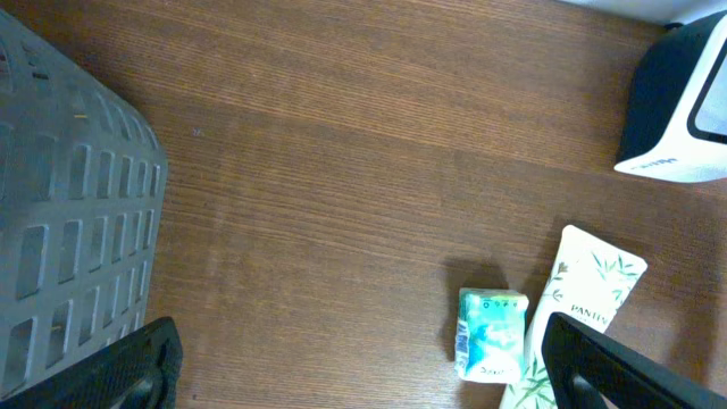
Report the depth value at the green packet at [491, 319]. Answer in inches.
Its depth is about 11.8in.

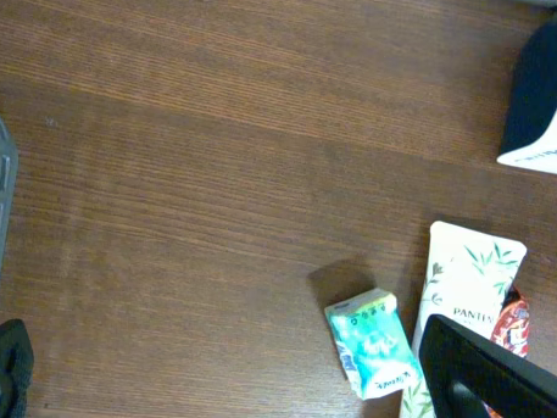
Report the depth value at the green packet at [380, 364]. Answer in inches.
Its depth is about 11.7in.

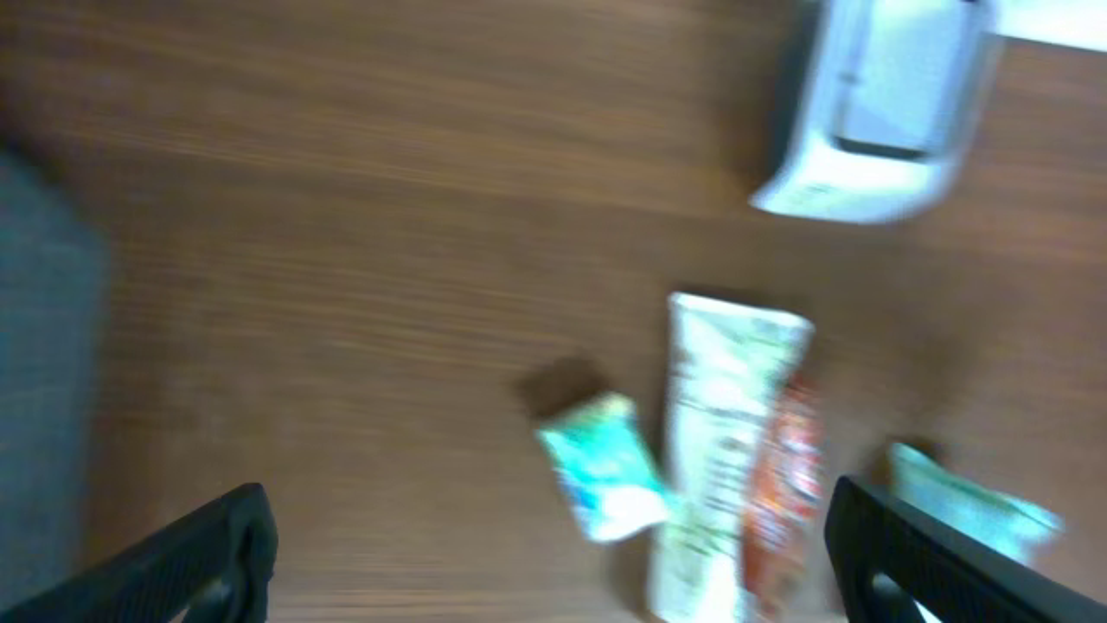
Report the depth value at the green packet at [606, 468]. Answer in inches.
Its depth is about 12.3in.

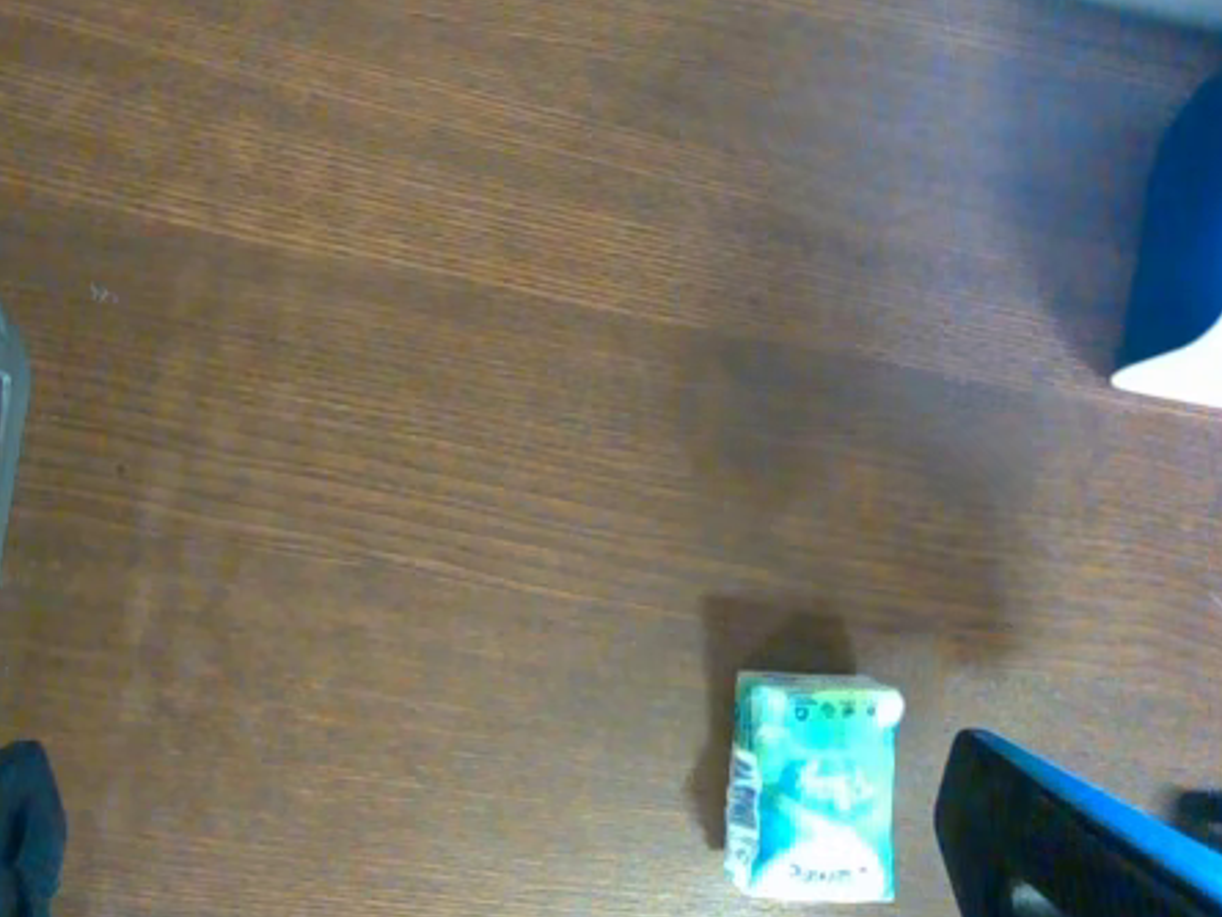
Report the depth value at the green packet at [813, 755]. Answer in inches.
Its depth is about 11.8in.

